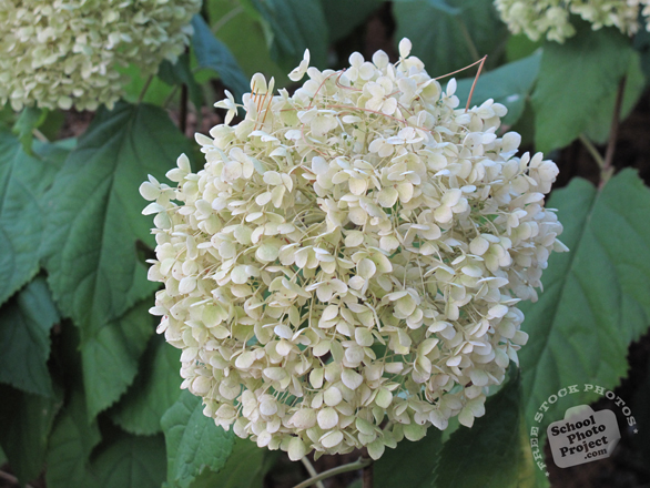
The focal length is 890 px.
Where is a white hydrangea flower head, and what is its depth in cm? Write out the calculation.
Position in the image: (351, 257)
Opposite edges: (191, 390), (517, 134)
Size in pixels = √((517 - 191)² + (390 - 134)²) = 415 px
True size ≈ 18.5 cm
Depth = focal length × true size / size in pixels = 890 × 18.5 / 415 = 39.7 cm
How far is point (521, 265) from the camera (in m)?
0.411
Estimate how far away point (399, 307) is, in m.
0.382
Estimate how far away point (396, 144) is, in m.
0.393
